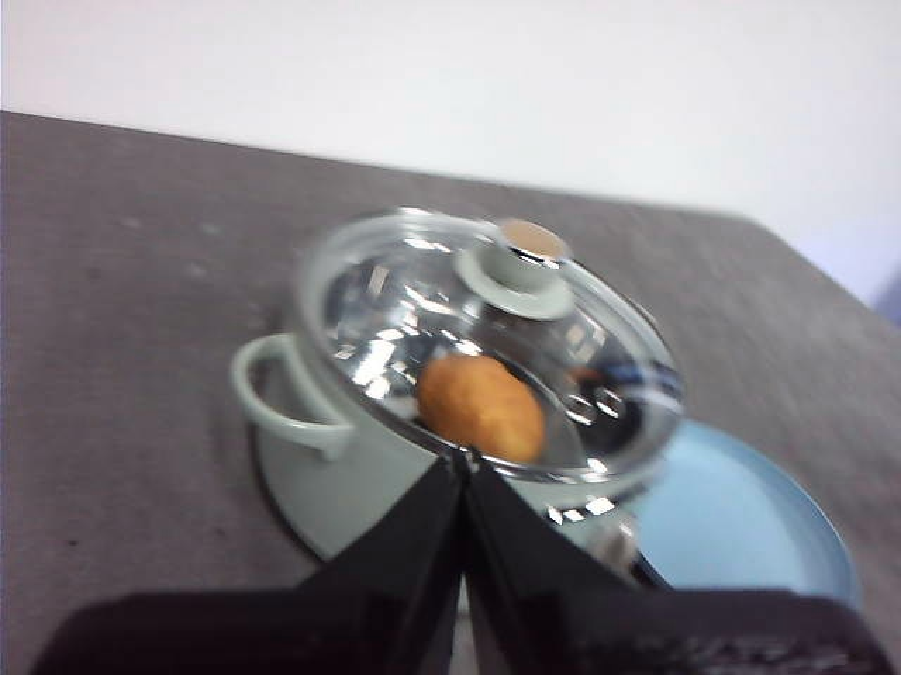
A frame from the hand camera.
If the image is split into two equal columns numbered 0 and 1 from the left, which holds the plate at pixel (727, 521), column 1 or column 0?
Column 1.

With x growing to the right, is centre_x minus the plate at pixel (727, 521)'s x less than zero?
Yes.

